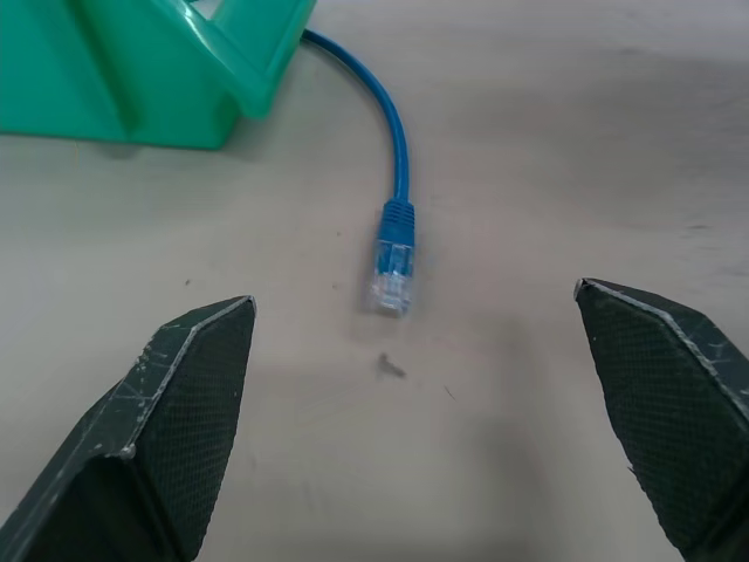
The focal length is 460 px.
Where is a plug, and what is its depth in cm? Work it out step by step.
Position in the image: (396, 237)
Opposite edges: (376, 255), (412, 258)
Size in pixels = √((412 - 376)² + (258 - 255)²) = 36 px
Real size ≈ 1.1 cm
Depth = focal length · real size / size in pixels = 460 · 1.1 / 36 = 14.1 cm
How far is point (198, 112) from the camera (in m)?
0.16
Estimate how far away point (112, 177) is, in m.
0.16
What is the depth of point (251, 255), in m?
0.14
